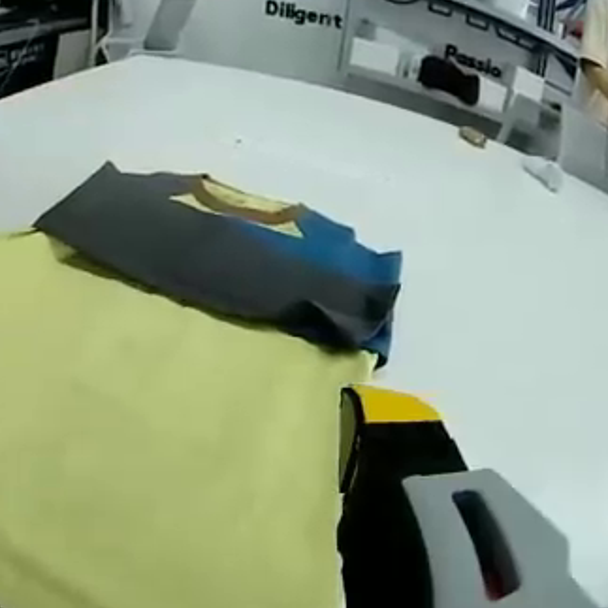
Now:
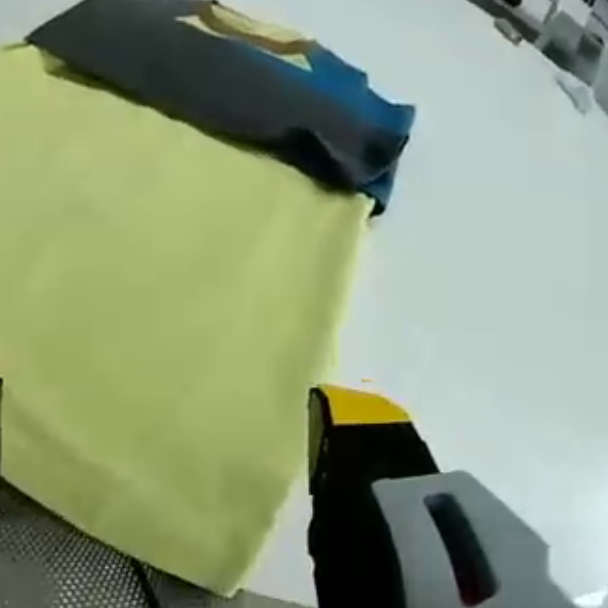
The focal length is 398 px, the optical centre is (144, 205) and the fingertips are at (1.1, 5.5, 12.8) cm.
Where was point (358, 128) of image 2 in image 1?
[353, 288]
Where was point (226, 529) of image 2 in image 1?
out of view
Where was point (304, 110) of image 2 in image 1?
[301, 280]
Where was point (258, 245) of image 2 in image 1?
[274, 417]
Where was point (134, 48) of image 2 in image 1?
[137, 233]
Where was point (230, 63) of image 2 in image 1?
[227, 241]
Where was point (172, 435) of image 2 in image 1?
[214, 596]
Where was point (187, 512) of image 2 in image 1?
out of view
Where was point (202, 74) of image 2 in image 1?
[203, 256]
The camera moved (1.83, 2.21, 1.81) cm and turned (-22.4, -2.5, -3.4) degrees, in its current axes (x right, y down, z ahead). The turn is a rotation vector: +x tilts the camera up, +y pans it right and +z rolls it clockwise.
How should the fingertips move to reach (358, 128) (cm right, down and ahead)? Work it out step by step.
Same point in image 1: (353, 288)
Lens distortion: too large to triangulate
Depth by eye ≈ 27.5 cm
Right of the camera ≈ 16.7 cm
Down from the camera ≈ -6.0 cm
From the fingertips = (right, down, depth) - fingertips = (16.7, -6.0, 27.5) - (1.1, 5.5, 12.8) = (15.6, -11.5, 14.7) cm
Would the fingertips close on that exact spot? no
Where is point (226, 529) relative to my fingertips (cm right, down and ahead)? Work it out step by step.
Same point in image 1: out of view, so can't triangulate
Depth by eye ≈ 12.9 cm
Right of the camera ≈ 3.6 cm
Down from the camera ≈ 14.3 cm
From the fingertips = (right, down, depth) - fingertips = (3.6, 14.3, 12.9) - (1.1, 5.5, 12.8) = (2.5, 8.8, 0.1) cm
Would the fingertips close on that exact spot? no
